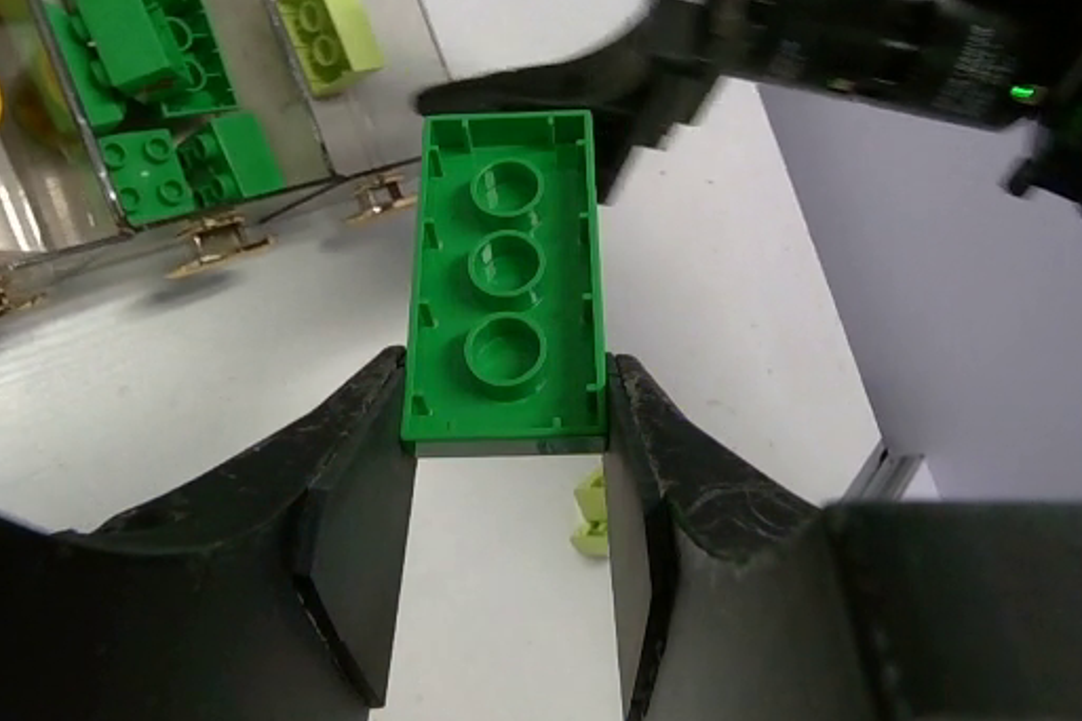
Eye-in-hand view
If you push the glossy bright green brick at (325, 17) toward the centre of the photo, on which side of it are you, left or right?
left
Which way, left or right, should the view swing so the shot moves off the lego brick at (507, 300) and onto the glossy bright green brick at (325, 17)?
left
Relative to the glossy bright green brick at (325, 17), does the lego brick at (507, 300) belong to the background or the foreground of the shot?
the foreground
Moving the lego brick at (507, 300) and the glossy bright green brick at (325, 17) only sideways so that one eclipses the other as seen from the camera, which gets eclipsed, the lego brick at (507, 300) or the glossy bright green brick at (325, 17)?
the glossy bright green brick
